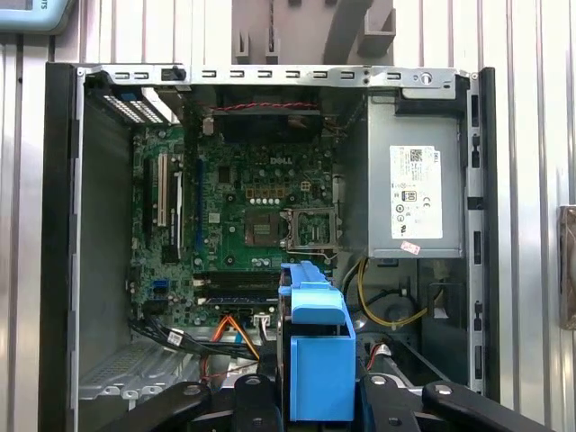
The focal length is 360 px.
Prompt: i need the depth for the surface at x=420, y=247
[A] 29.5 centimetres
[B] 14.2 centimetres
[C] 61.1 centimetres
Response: A

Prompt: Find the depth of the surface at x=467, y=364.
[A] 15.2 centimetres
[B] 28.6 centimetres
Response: B

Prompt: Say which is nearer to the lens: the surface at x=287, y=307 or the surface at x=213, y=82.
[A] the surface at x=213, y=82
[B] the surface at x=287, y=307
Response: B

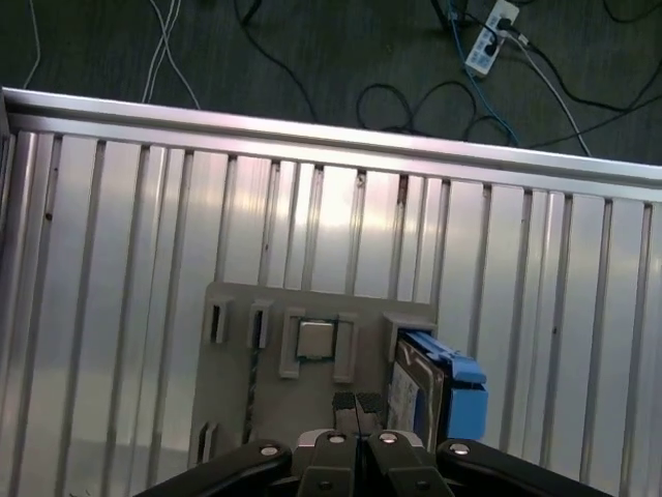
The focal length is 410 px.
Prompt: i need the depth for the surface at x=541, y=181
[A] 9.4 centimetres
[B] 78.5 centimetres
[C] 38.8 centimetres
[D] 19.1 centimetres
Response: C

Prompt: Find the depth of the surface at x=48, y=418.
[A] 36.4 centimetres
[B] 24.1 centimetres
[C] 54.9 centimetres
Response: A

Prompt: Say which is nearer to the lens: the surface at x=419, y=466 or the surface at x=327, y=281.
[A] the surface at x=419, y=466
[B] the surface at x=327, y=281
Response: A

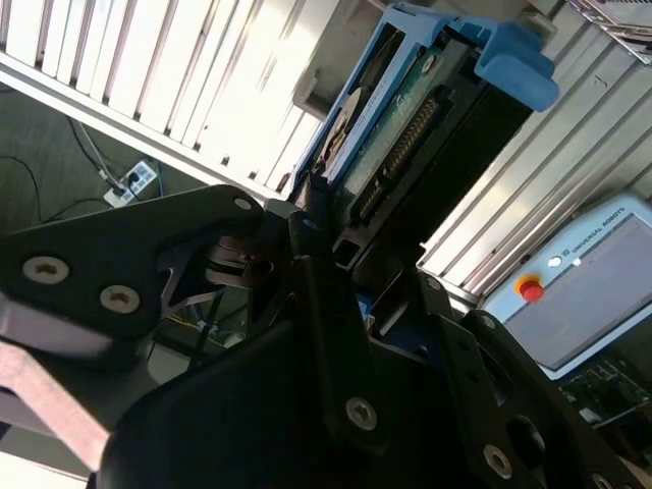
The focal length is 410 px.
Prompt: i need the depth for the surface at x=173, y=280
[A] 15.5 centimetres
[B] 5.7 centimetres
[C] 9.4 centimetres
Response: C

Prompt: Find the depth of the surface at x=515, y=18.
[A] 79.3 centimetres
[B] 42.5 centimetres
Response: B

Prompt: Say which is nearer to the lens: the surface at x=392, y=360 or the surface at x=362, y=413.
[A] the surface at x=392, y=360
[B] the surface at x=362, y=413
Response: B

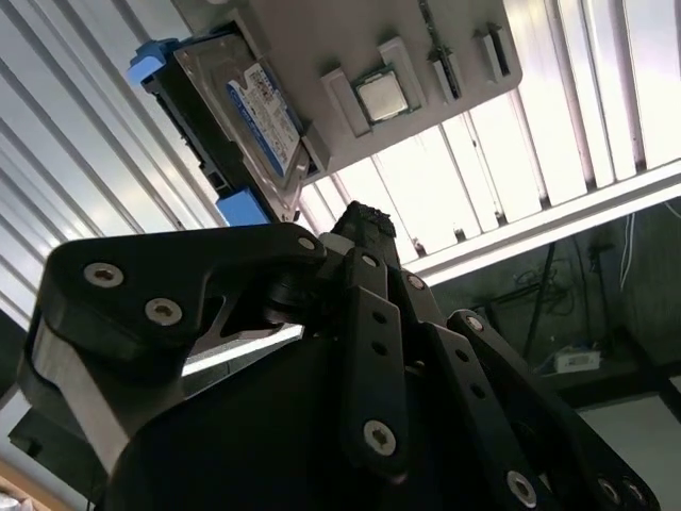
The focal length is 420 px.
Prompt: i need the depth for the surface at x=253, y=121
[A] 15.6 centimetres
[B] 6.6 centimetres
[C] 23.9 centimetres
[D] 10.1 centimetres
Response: C

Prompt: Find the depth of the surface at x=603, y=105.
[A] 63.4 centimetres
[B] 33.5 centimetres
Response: B

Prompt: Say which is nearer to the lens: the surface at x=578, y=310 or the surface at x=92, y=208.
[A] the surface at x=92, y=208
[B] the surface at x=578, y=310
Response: A

